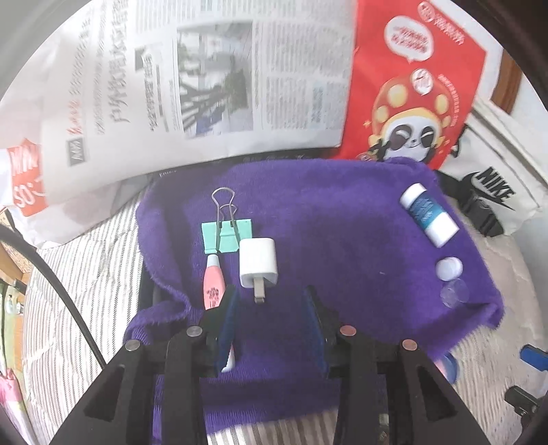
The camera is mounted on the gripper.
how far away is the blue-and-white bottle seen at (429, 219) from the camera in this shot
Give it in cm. 18.2
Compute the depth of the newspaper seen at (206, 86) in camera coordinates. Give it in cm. 13.0
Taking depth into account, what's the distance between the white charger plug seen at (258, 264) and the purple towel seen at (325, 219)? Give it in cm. 9.3
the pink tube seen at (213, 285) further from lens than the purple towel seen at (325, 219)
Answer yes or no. no
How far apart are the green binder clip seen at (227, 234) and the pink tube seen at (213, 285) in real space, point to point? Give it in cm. 4.4
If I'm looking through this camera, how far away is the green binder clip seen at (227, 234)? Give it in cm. 17.0
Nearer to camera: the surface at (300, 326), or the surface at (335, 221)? surface at (300, 326)
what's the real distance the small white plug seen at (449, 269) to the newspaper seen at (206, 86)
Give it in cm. 27.9
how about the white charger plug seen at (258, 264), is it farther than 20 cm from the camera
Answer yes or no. no
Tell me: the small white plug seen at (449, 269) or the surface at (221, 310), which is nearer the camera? surface at (221, 310)
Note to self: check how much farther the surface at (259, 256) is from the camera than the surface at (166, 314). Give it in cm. 2.9
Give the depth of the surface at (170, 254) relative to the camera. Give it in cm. 14.9
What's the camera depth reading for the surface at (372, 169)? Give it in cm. 21.6
